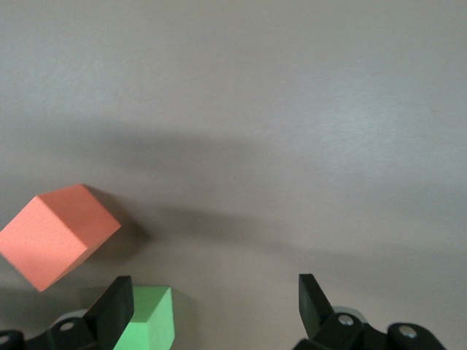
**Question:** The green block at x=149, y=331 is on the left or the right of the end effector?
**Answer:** Left

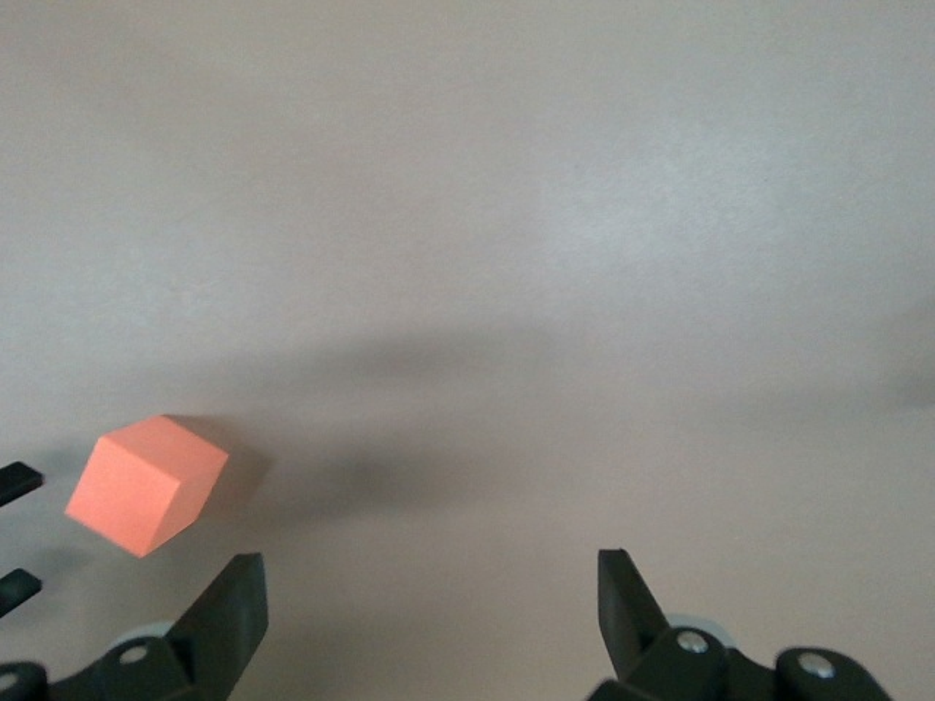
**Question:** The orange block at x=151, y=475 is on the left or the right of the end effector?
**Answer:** Left

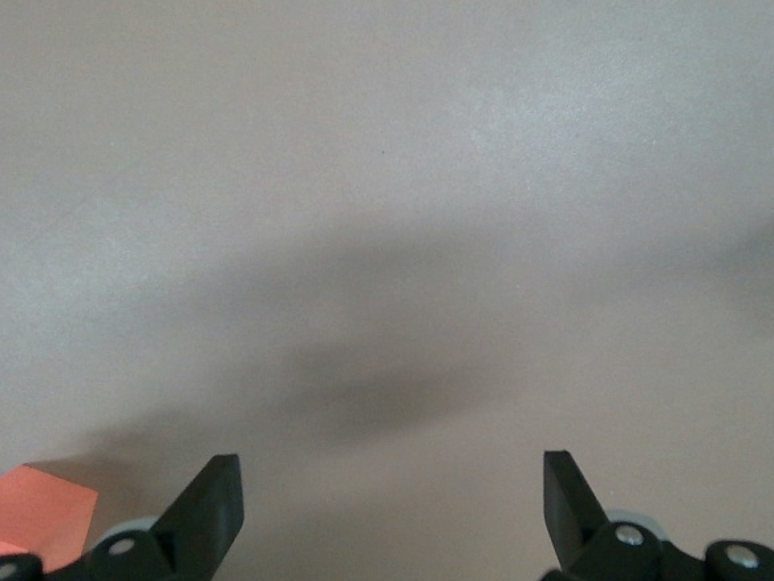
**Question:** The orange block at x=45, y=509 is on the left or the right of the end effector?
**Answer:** Left

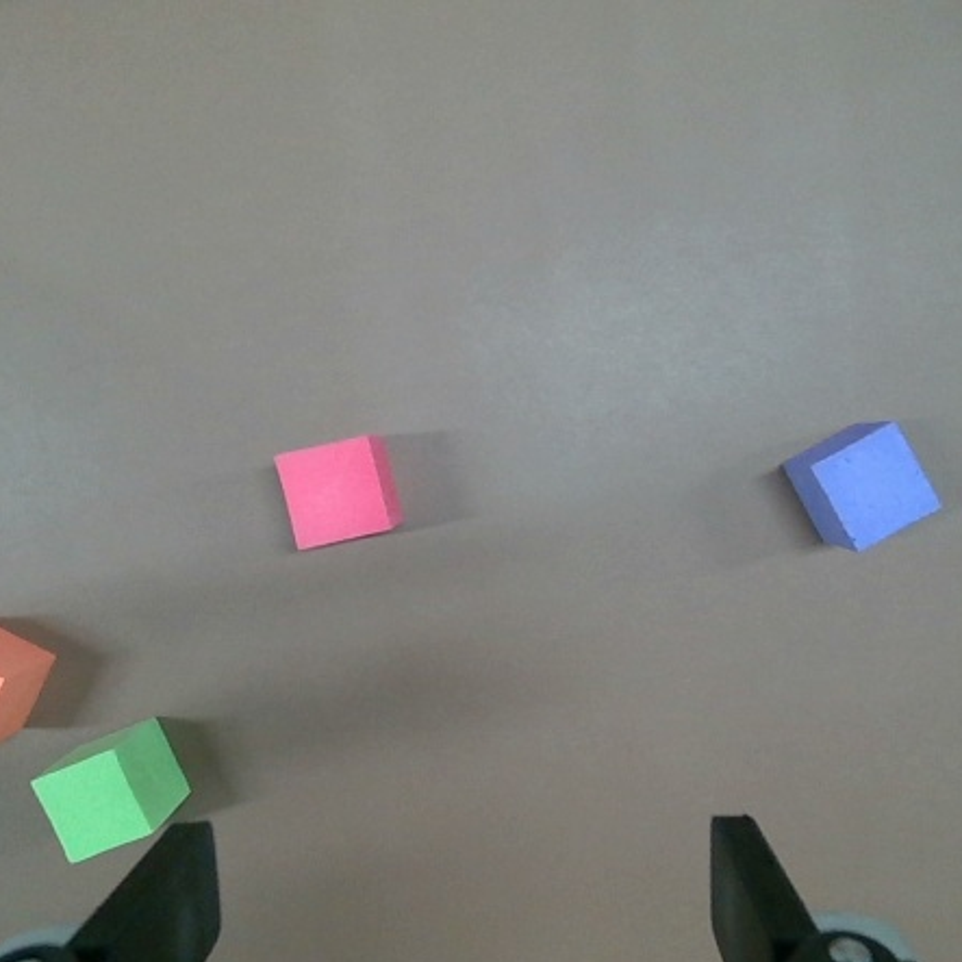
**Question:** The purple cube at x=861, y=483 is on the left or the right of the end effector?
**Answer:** Right

